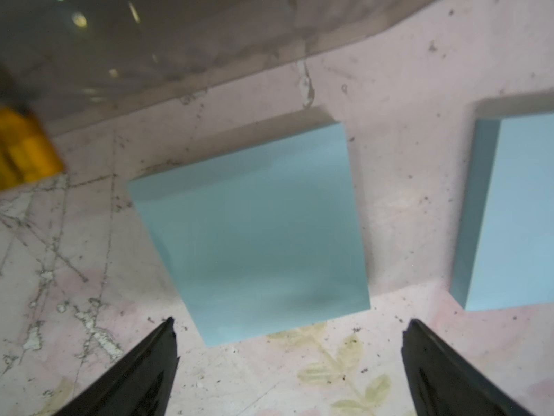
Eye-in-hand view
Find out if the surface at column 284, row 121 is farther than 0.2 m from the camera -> nope
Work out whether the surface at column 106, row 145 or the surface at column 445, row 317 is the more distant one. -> the surface at column 445, row 317
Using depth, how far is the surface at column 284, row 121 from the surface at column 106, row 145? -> around 0.066 m
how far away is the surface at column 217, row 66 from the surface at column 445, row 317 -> around 0.147 m
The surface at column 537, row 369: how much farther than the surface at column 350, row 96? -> around 0.045 m
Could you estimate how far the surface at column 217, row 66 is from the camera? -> around 0.079 m
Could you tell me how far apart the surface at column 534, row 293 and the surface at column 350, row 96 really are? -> around 0.113 m
